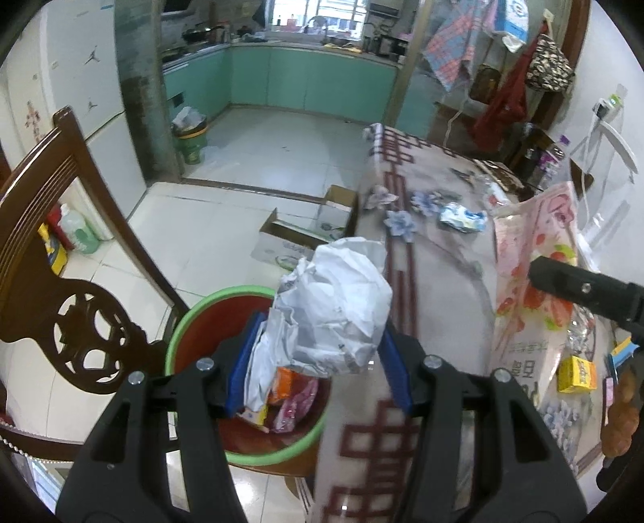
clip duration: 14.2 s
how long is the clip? The clip is 14.2 s long.
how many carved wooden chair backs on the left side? One
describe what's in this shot A black gripper holds a crumpled white wad over a green-rimmed bin, beside a cluttered table and a carved wooden chair, with a kitchen behind.
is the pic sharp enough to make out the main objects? Yes, mostly sharp
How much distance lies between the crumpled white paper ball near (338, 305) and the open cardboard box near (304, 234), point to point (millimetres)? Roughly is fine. I get 993 millimetres.
